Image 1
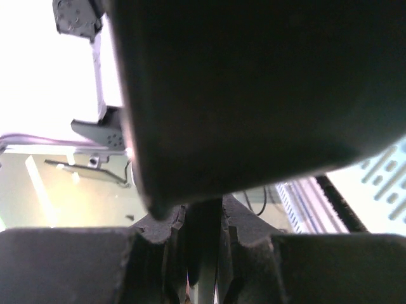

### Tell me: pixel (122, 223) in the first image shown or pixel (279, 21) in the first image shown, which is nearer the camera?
pixel (279, 21) in the first image shown

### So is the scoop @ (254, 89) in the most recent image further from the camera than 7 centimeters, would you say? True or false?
False

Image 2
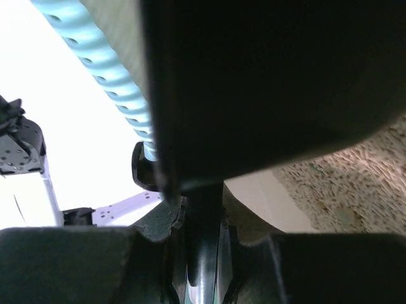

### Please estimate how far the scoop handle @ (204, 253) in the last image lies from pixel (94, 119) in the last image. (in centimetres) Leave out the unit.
76.7

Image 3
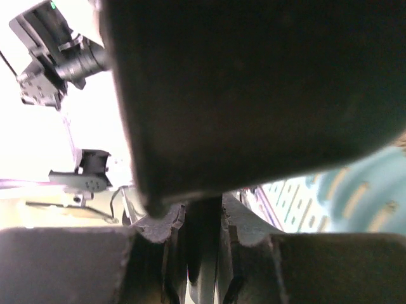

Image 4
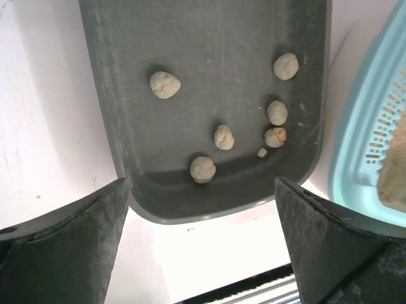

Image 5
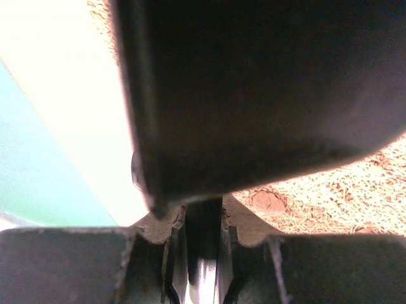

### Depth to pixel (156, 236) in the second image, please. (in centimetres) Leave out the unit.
7.2

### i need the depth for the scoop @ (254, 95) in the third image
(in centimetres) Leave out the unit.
5.5

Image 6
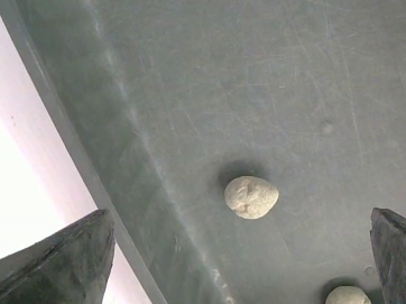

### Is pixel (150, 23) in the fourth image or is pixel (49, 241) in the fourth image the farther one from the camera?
pixel (150, 23) in the fourth image

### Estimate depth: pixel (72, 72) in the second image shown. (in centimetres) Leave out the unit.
69.5

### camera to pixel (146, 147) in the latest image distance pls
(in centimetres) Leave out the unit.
27.6

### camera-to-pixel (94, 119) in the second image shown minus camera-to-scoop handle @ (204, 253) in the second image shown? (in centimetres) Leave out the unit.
67.1

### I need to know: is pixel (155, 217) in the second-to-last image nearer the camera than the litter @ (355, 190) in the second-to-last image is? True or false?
True

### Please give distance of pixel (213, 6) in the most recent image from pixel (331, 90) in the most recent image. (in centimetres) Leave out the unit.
8.6

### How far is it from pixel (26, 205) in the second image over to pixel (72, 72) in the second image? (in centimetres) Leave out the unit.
41.8

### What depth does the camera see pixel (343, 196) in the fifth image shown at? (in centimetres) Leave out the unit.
20.2

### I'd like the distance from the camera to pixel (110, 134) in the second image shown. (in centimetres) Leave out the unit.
80.4

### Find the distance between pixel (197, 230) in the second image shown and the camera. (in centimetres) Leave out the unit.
9.4

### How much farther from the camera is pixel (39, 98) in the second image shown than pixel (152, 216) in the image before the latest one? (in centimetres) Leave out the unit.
60.5

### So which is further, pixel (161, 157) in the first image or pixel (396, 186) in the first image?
pixel (396, 186) in the first image

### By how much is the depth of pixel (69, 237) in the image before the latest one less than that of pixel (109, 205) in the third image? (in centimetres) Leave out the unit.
98.5

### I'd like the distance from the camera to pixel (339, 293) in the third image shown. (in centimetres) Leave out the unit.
2.9

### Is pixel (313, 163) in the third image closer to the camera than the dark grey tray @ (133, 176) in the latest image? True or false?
True

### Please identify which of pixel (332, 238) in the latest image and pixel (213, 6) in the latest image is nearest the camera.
pixel (213, 6) in the latest image

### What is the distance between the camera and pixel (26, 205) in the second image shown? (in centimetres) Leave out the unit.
43.3

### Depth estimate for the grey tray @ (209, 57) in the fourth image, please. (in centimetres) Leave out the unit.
30.0

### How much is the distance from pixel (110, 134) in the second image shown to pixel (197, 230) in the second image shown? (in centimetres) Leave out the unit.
77.9

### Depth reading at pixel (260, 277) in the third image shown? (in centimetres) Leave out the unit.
4.2

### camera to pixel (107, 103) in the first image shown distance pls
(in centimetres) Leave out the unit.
54.5

